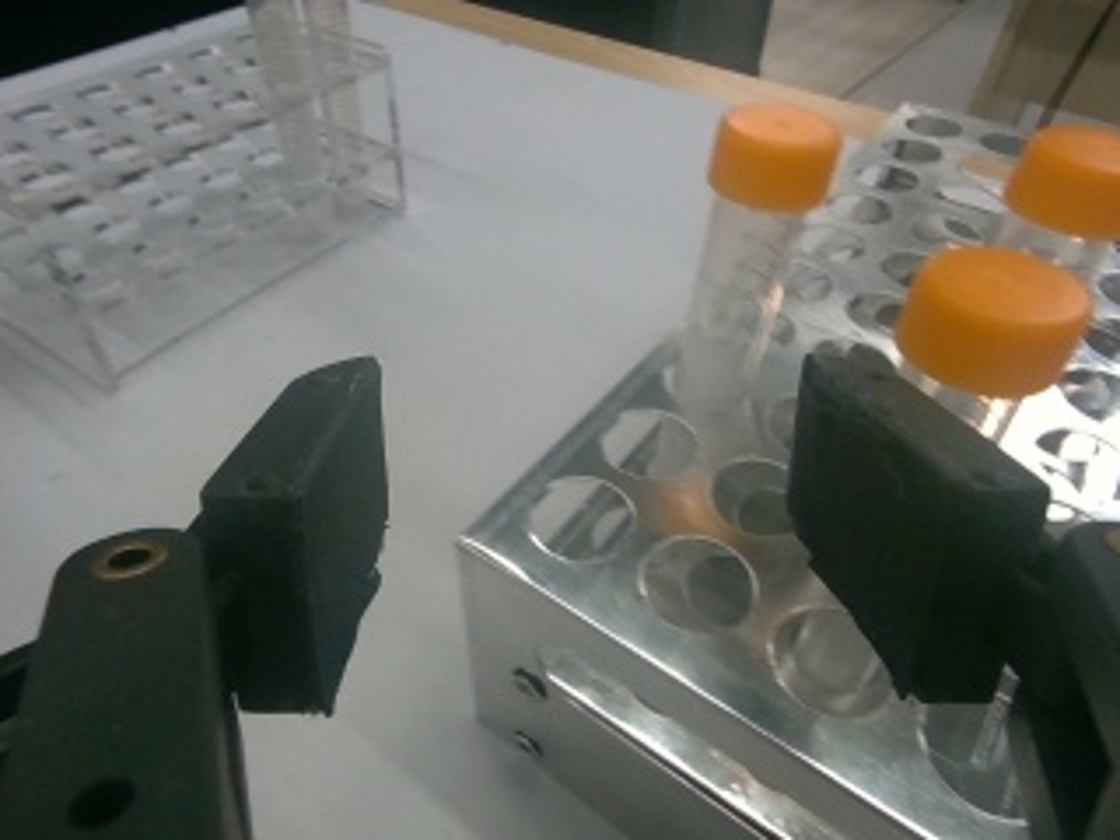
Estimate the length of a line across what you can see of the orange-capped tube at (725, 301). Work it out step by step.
Real span ≈ 6.1 cm
Opposite edges: (688, 413), (790, 108)
Span in the image = √((790 − 688)² + (413 − 108)²) = 322 px
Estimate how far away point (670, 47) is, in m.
1.568
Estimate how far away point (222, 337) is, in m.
0.289
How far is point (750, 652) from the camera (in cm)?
12.1
